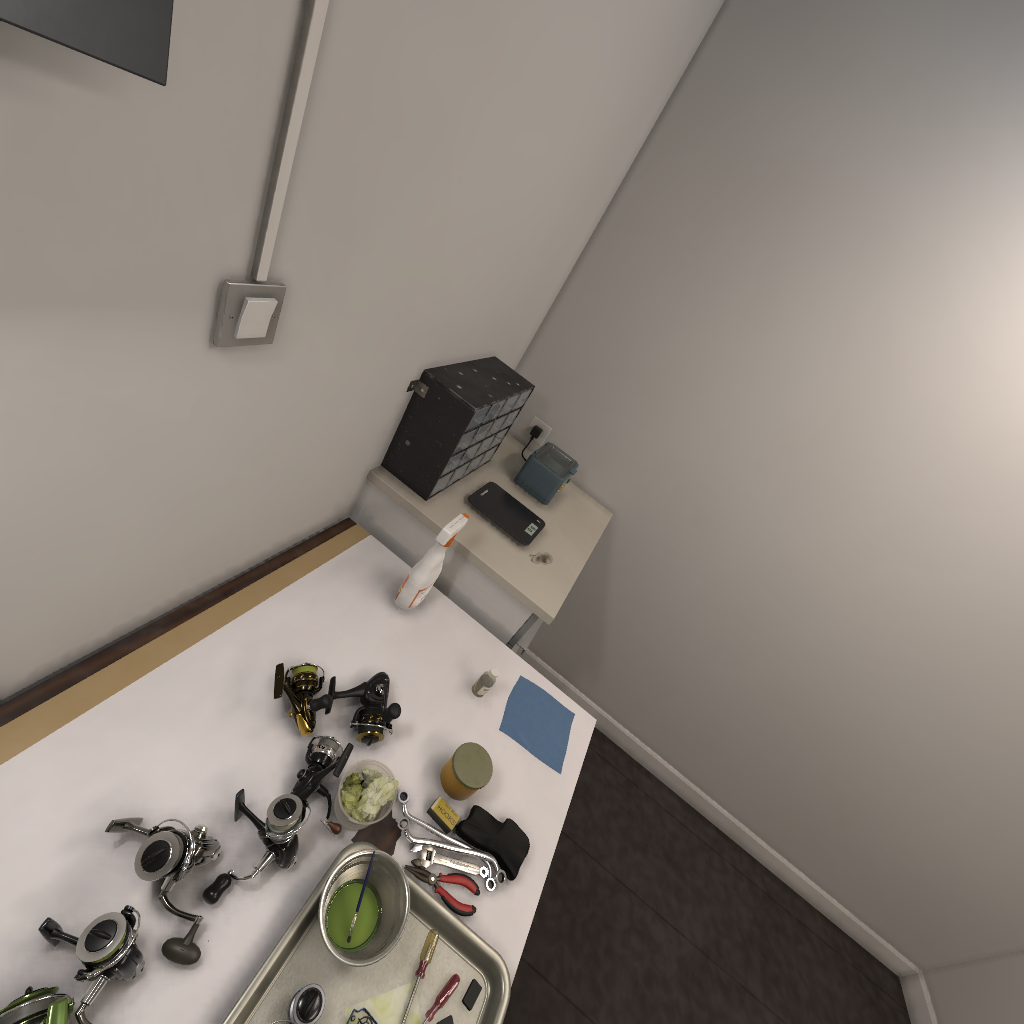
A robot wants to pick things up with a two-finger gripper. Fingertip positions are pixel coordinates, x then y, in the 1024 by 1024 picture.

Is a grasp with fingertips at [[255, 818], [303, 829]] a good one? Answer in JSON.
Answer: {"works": true}

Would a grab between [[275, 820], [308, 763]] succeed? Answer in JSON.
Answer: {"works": false, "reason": "finger_hits_object"}

